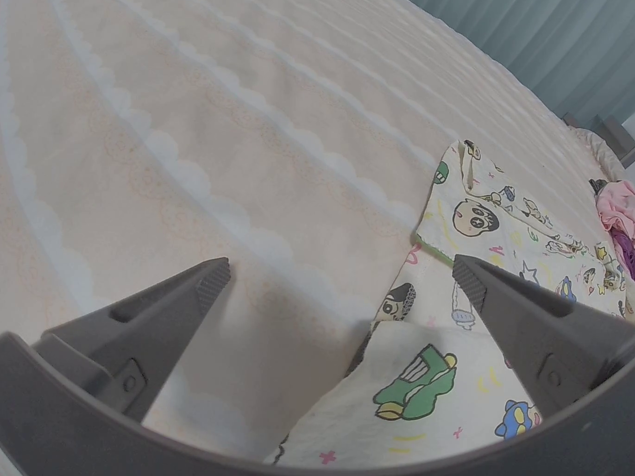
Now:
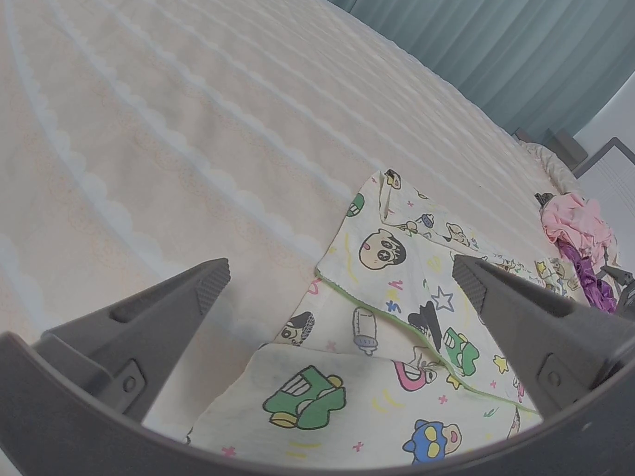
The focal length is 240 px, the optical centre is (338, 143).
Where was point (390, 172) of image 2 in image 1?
[468, 142]
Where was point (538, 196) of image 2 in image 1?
[592, 182]
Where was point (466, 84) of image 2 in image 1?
[515, 64]
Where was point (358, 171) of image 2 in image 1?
[437, 139]
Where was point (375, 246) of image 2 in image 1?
[466, 213]
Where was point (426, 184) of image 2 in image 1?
[497, 158]
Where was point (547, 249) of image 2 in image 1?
[603, 236]
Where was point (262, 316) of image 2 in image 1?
[364, 289]
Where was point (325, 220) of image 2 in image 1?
[416, 187]
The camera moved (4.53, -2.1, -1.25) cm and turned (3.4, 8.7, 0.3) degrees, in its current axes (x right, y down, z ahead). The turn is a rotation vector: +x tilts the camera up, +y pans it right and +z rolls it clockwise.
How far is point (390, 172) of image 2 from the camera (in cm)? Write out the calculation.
Match in image 1: (468, 142)
Lens distortion: too large to triangulate
Depth by eye ≈ 29.1 cm
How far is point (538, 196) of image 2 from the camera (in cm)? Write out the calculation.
Match in image 1: (592, 182)
Lens distortion: too large to triangulate
Depth by eye ≈ 61.6 cm
